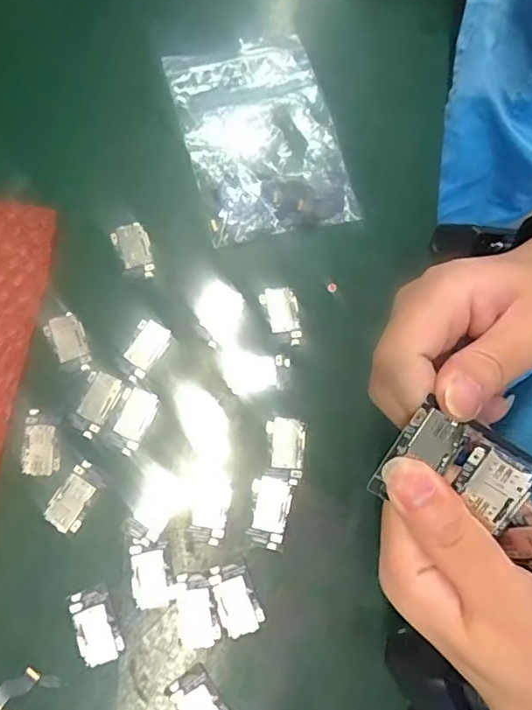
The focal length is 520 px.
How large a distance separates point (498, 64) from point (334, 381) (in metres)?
0.435

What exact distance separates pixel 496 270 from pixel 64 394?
9.53 inches

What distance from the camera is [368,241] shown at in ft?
1.118

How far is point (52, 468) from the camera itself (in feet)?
0.989

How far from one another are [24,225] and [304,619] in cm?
28.6

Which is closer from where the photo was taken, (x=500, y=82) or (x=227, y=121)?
(x=227, y=121)

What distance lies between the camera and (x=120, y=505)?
0.977 feet

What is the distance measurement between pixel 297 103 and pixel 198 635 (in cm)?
33.1

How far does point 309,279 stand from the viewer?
1.095 feet

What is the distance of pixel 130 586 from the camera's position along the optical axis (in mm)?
289

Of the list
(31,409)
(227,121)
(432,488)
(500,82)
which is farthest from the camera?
(500,82)

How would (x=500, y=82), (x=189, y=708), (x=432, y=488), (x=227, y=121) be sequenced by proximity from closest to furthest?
1. (x=432, y=488)
2. (x=189, y=708)
3. (x=227, y=121)
4. (x=500, y=82)

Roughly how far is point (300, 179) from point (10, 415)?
23.1 centimetres

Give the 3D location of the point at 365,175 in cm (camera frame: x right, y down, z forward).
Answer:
(6.7, -12.0, 35.1)

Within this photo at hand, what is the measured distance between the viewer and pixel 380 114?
1.209 ft

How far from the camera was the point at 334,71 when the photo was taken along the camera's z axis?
364 mm

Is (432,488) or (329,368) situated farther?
(329,368)

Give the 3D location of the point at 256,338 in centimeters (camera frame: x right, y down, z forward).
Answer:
(-0.6, -1.0, 32.2)

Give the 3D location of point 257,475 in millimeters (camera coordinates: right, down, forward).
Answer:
(-5, 70, 304)

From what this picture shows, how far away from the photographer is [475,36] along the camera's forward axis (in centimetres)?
54.3

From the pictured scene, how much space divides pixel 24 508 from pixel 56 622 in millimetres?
64

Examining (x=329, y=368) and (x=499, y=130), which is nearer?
(x=329, y=368)

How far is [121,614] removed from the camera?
0.286 m
